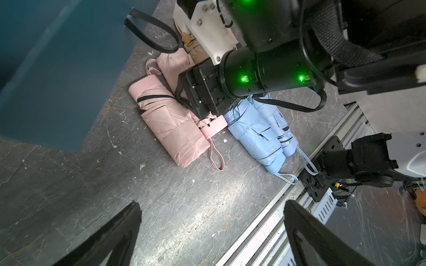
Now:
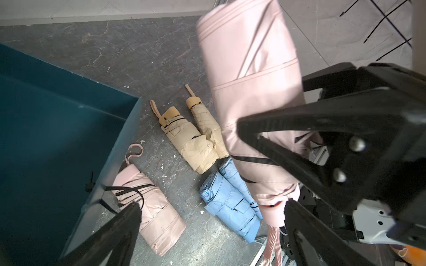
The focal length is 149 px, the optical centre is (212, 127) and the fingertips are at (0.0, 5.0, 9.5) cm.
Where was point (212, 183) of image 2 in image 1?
[238, 103]
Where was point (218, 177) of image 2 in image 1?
[245, 100]
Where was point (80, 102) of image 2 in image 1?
out of view
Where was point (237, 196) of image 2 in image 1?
[265, 123]
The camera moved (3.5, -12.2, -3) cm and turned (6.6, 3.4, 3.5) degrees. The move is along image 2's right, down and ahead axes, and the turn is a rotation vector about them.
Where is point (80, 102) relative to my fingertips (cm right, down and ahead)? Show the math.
Match in image 1: out of view, so can't triangulate
Depth by eye: about 18.8 cm
Right of the camera: about -16.7 cm
Down from the camera: about -2.9 cm
From the fingertips = (right, down, depth) - fingertips = (-16.7, -2.9, 18.8) - (0.0, 5.0, 9.5) = (-16.7, -7.9, 9.3) cm
Between the fingers? no
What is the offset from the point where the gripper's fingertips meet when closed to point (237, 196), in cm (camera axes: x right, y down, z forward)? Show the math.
Match in image 1: (265, 123)
Lens distortion: small, but non-square pixels can throw off triangulation
Depth by eye: about 34.0 cm
Right of the camera: about 5.8 cm
Down from the camera: about 14.8 cm
From the fingertips = (right, down, depth) - fingertips = (5.8, 14.8, 34.0) - (0.0, 5.0, 9.5) = (5.8, 9.8, 24.5) cm
Between the fingers? no
